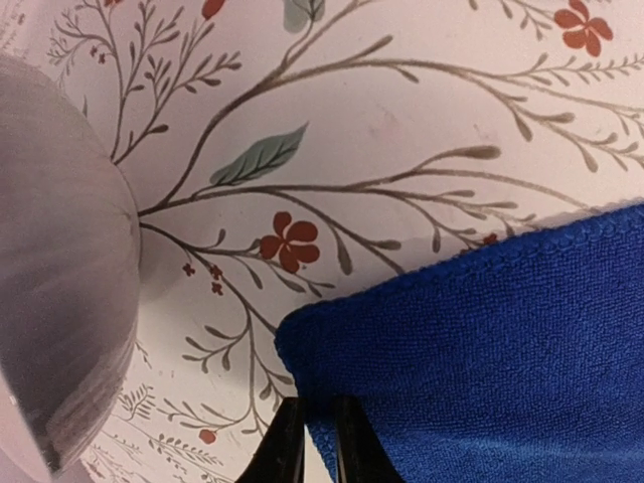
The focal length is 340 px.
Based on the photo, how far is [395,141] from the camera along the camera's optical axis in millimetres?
72

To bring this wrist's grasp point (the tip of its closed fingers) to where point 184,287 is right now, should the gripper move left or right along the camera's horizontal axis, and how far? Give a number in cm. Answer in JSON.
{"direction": "left", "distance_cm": 4.2}

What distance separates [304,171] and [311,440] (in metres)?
0.086

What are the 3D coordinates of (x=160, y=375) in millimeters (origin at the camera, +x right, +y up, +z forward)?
(-62, -54, 117)

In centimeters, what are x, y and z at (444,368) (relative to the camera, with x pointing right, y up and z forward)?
(3.2, -3.4, 8.0)

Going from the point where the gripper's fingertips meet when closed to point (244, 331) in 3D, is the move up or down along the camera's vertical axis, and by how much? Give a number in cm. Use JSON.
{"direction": "up", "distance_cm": 2.4}

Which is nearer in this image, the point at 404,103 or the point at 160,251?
the point at 404,103

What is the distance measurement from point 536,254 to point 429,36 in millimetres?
54

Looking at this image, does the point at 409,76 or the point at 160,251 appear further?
the point at 160,251

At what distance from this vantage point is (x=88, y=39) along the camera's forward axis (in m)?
0.090

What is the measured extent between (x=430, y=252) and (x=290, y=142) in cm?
4.2

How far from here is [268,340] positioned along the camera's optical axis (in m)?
0.096

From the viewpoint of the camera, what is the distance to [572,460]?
0.072 metres

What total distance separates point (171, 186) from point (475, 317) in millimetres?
89

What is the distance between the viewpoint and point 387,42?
0.220 ft

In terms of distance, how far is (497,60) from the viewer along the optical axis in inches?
2.40

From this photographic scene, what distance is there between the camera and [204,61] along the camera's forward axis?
8.0cm

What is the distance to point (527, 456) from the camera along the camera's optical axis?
7.8 cm

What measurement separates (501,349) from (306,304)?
0.171 feet

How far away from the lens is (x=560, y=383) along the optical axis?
70 millimetres

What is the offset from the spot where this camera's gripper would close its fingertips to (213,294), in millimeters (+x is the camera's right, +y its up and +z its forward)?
(-31, 35, 3)

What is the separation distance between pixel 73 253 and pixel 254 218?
46 millimetres

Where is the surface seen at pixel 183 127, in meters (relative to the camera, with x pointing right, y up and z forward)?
(-0.037, 0.030, 0.086)

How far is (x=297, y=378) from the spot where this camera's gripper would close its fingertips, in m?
0.012
